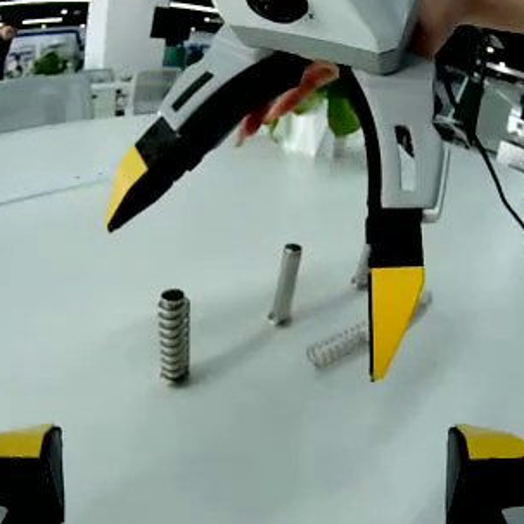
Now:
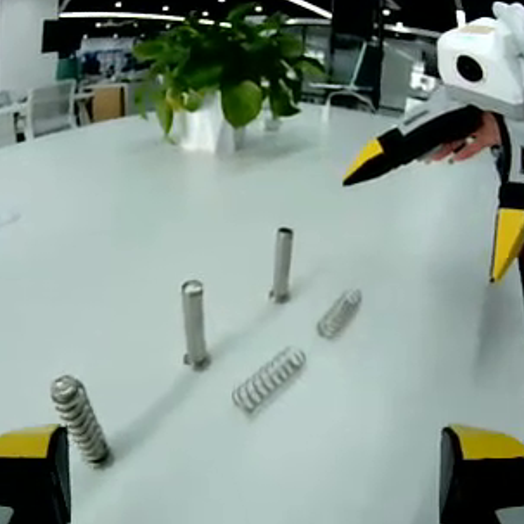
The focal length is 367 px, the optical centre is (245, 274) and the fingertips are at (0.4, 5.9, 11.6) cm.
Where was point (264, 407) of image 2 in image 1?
[333, 368]
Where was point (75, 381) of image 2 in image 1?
[182, 295]
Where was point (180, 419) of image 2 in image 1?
[257, 362]
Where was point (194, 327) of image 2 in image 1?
[285, 288]
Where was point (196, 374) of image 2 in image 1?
[276, 330]
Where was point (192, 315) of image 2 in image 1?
[287, 275]
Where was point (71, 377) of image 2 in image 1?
[180, 292]
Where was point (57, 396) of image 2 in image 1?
[165, 303]
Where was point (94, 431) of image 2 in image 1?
[184, 347]
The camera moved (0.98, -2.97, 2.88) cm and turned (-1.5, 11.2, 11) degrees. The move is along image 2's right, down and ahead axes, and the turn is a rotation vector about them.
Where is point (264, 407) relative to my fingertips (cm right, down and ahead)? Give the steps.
In image 1: (333, 368)
Lens distortion: small
Corrected for the turn = (333, 368) rotated by (1.5, -11.2, -11) degrees = (274, 344)
Shift in y = 344 − 407 = -63 px
Pixels from centre = 344 − 274 = 70 px
Depth = (focal length × move down − pixels from centre × move ahead) ÷ shift = (367 × (-2.97) − 70 × 2.88) ÷ (-63) = (-1089.99 − 201.6) ÷ (-63) = -1291.59 ÷ (-63) = 20.5 cm
Right of the camera ≈ 1.1 cm
Down from the camera ≈ 7.8 cm
From the fingertips = (right, down, depth) − fingertips = (1.1, 7.8, 20.5) − (0.4, 5.9, 11.6) = (0.7, 1.9, 8.9) cm
Between the fingers? no
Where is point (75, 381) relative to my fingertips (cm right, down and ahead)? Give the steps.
In image 1: (182, 295)
Lens distortion: too large to triangulate
Estimated depth ≈ 13.4 cm
Right of the camera ≈ -7.0 cm
Down from the camera ≈ 4.4 cm
From the fingertips = (right, down, depth) − fingertips = (-7.0, 4.4, 13.4) − (0.4, 5.9, 11.6) = (-7.4, -1.5, 1.8) cm
Between the fingers? no
